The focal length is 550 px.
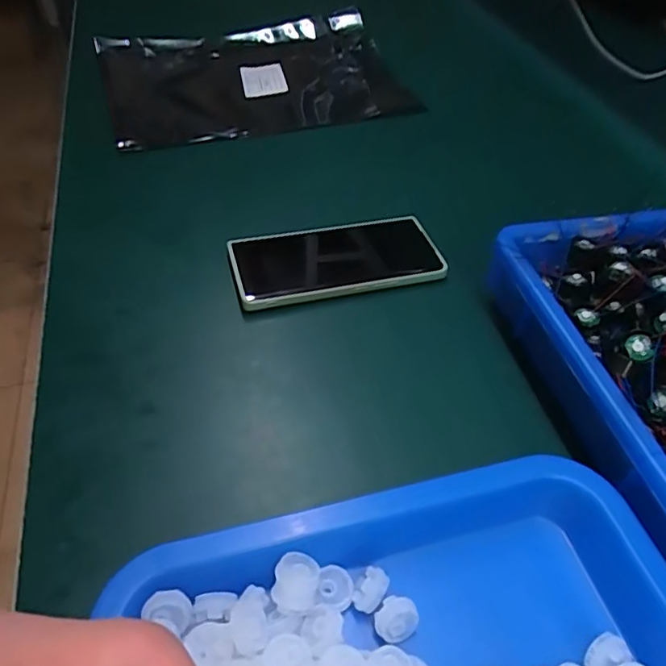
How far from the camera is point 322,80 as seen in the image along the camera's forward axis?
2.048 feet

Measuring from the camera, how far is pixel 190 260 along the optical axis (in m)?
0.413

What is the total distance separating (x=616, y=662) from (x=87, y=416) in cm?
29.9

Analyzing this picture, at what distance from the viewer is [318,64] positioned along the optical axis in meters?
0.627

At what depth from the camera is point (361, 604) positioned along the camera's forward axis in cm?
25.5

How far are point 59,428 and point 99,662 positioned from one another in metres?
0.213

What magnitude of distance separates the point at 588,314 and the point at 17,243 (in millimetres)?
1168

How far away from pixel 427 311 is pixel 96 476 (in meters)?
0.239

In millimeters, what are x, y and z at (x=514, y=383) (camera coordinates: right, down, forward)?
(122, 34, 369)

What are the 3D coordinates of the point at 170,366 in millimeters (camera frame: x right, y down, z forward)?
(-104, 21, 353)

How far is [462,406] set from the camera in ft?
1.173

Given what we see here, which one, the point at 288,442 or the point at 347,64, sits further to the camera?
the point at 347,64

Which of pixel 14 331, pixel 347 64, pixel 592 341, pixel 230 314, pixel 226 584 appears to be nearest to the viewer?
pixel 226 584

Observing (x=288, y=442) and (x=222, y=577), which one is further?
(x=288, y=442)

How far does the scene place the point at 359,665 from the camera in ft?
0.758

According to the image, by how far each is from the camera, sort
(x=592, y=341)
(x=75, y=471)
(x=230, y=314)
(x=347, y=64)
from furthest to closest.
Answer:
(x=347, y=64)
(x=230, y=314)
(x=592, y=341)
(x=75, y=471)

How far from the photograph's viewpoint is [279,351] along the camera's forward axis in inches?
14.53

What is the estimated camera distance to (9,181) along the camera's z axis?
3.603ft

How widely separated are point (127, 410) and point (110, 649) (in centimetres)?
20.4

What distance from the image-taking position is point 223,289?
395 mm

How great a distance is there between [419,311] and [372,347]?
49mm

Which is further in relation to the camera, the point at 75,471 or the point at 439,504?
the point at 75,471

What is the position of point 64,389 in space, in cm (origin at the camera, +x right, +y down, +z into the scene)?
(-16.4, 3.4, 33.6)
